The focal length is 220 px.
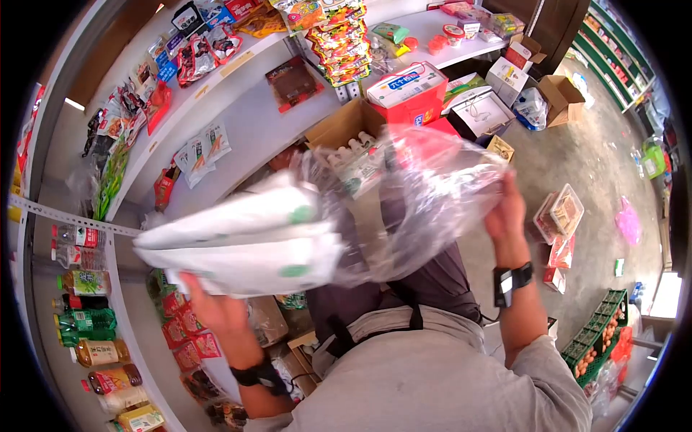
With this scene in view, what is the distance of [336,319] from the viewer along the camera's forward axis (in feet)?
1.461

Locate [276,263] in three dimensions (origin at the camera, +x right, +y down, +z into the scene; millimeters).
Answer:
(-73, 42, 215)

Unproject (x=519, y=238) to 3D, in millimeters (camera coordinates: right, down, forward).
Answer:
(291, 27, 296)

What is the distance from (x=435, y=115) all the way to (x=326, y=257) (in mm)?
819

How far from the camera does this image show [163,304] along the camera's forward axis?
0.696 metres

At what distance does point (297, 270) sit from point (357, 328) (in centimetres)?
27.2

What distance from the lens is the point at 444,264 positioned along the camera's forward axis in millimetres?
423

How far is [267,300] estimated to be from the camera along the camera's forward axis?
853 millimetres

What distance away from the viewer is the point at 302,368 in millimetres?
720

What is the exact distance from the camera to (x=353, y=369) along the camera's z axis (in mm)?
274

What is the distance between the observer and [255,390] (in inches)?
10.51

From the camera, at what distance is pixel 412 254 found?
16.32 inches

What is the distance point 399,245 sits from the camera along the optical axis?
42.6 centimetres

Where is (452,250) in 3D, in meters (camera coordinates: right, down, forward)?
(0.218, 0.058, 0.425)
